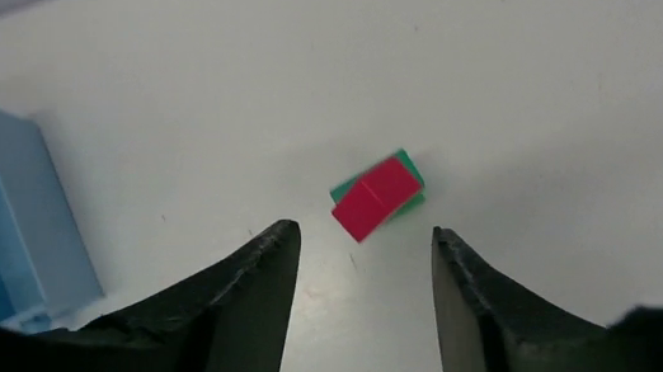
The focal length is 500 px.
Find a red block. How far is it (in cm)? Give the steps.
Location: (384, 189)
Opposite edges: (342, 225), (406, 170)
Apparent span = sqrt((406 - 342)**2 + (225 - 170)**2) = 84 px
Actual span ~ 5.7 cm
Depth = focal length * actual span / apparent span = 500 * 5.7 / 84 = 33.9 cm
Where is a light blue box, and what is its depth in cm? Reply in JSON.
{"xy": [36, 276], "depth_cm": 33.5}
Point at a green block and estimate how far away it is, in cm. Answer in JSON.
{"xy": [341, 189], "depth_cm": 35.8}
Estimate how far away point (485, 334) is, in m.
0.072
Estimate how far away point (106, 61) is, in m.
0.434
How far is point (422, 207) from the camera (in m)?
0.415
